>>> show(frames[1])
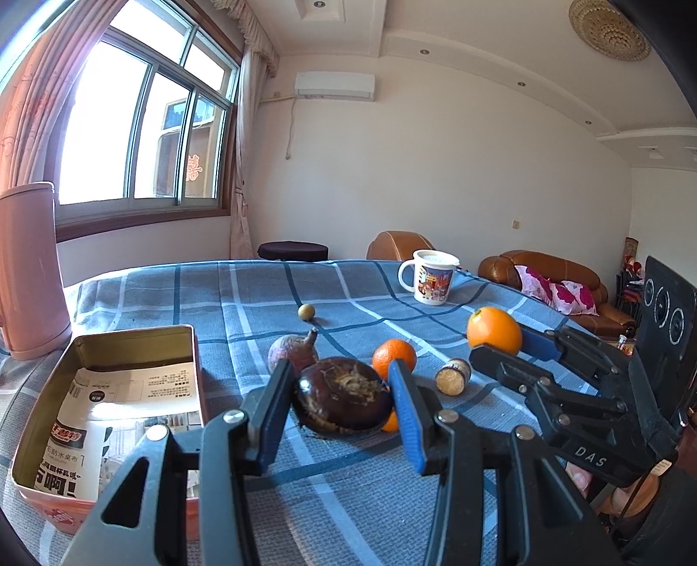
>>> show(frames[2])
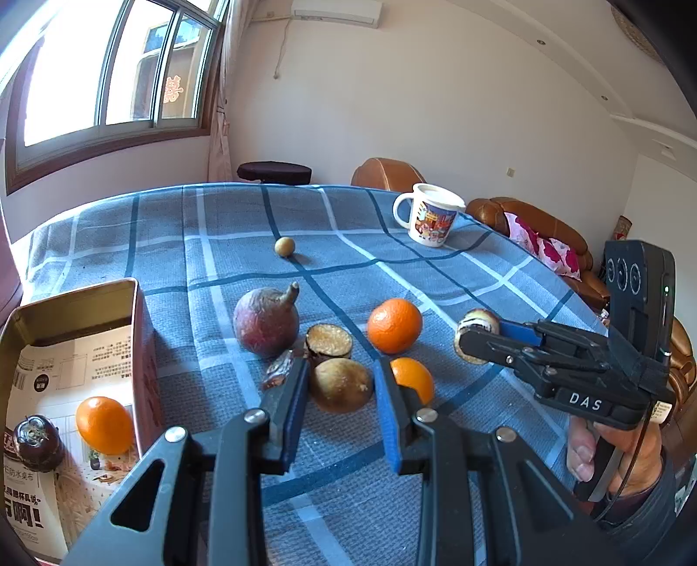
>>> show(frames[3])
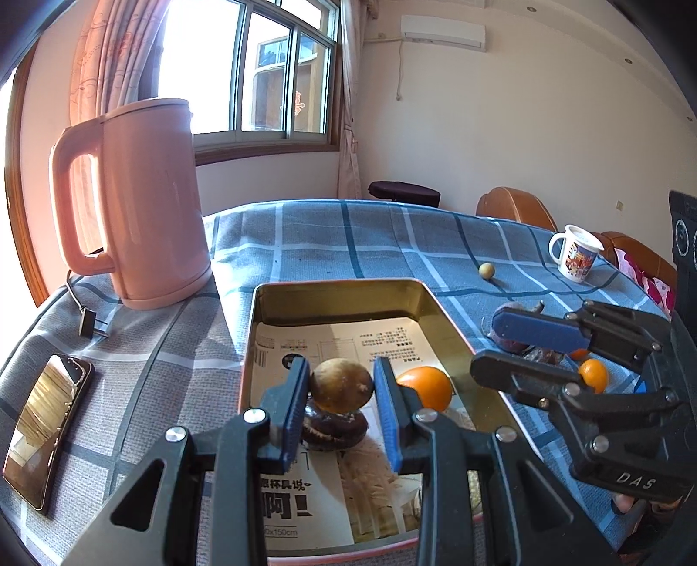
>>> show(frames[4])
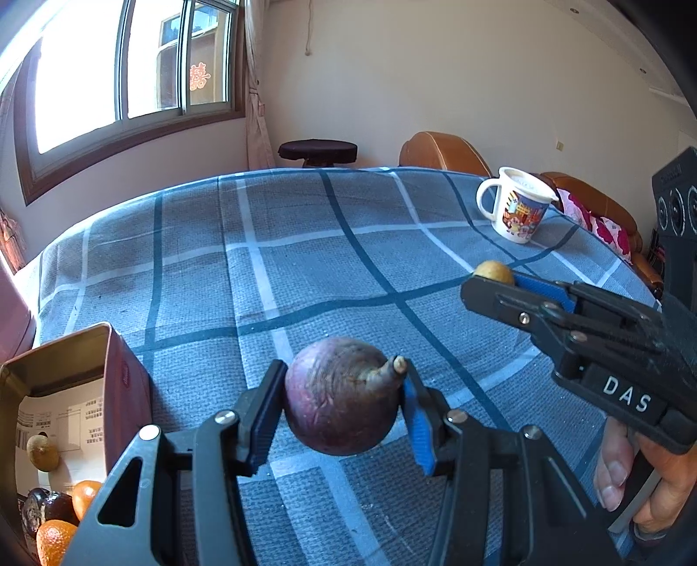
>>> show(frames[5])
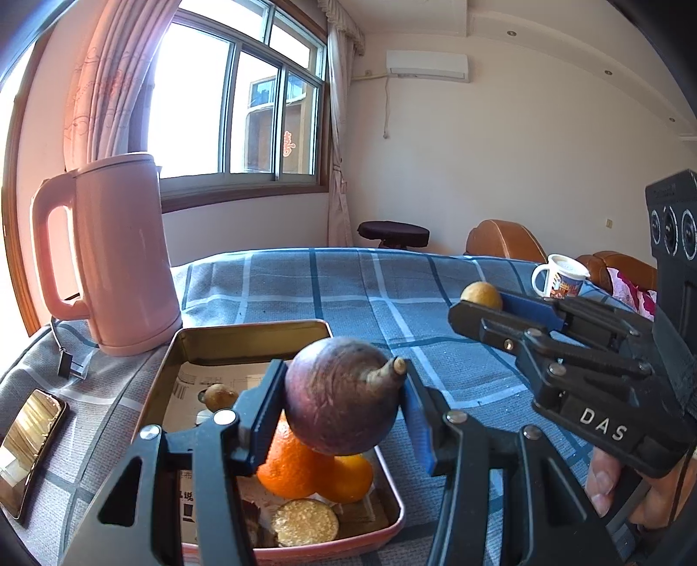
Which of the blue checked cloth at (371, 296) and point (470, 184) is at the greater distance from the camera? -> Point (470, 184) is the farther one.
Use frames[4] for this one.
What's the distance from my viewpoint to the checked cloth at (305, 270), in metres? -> Depth: 0.24 metres.
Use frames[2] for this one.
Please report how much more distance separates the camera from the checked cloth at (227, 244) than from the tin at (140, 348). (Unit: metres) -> That's about 0.19 metres.
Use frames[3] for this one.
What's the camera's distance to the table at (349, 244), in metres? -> Around 0.38 metres.
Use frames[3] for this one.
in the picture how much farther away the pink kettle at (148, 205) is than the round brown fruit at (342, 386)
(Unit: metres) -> Depth difference is 0.10 metres.
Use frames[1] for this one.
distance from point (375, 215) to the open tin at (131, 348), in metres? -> It comes to 2.51 metres.
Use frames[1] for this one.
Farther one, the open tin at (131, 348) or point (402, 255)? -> It's point (402, 255).
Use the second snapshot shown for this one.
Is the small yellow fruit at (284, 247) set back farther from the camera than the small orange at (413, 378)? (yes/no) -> Yes
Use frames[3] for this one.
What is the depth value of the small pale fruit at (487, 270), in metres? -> Roughly 0.36 metres from the viewpoint.
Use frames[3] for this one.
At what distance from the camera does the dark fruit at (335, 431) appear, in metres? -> I'd estimate 0.13 metres.
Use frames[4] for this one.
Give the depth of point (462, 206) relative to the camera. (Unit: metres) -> 0.37 metres from the camera.
